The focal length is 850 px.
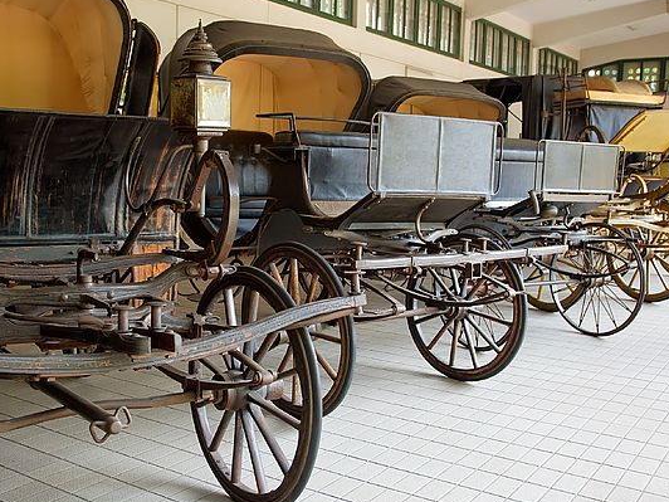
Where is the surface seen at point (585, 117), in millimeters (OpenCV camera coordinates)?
(1957, -1037, 6973)

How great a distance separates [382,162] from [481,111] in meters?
2.52

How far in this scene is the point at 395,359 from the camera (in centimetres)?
521

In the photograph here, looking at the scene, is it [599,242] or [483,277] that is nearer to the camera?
[483,277]

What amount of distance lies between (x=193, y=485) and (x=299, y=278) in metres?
1.46

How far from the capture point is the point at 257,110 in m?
6.00

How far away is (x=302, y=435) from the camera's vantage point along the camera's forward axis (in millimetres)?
2567

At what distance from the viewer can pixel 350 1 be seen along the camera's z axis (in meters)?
13.0

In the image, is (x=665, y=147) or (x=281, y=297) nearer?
(x=281, y=297)

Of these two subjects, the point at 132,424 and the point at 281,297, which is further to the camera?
the point at 132,424

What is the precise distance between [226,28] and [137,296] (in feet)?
7.53

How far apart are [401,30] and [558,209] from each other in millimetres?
9113

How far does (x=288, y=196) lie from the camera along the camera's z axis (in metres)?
4.16

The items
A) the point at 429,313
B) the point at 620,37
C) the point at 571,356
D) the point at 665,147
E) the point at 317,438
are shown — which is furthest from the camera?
the point at 620,37

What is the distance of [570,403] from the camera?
4281mm

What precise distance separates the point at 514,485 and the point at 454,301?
137 cm

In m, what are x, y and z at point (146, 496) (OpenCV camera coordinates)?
(-0.64, 0.84, 2.82)

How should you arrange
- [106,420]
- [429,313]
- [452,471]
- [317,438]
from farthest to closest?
[429,313], [452,471], [317,438], [106,420]

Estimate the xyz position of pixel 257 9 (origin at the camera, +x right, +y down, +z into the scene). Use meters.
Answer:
(-0.98, -3.01, 10.84)

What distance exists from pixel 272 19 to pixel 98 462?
886cm

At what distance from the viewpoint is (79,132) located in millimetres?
3150

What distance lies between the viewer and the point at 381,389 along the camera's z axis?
14.6 feet

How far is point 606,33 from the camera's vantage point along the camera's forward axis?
883 inches
